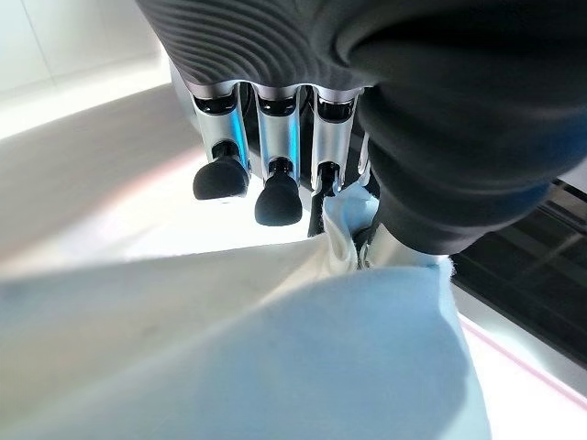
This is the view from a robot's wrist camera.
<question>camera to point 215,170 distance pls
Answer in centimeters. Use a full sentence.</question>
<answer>Measured from the camera, point 215,170 is 11.0 cm away.</answer>
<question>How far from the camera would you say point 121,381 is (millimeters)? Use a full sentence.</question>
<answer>The distance from the camera to point 121,381 is 99 mm.</answer>
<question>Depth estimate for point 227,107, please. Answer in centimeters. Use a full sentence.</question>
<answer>The camera is separated from point 227,107 by 10.5 cm.</answer>
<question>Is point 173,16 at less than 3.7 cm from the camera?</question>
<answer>No.</answer>
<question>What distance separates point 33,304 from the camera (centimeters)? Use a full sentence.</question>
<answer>The camera is separated from point 33,304 by 15.8 cm.</answer>
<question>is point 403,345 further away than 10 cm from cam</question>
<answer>No.</answer>
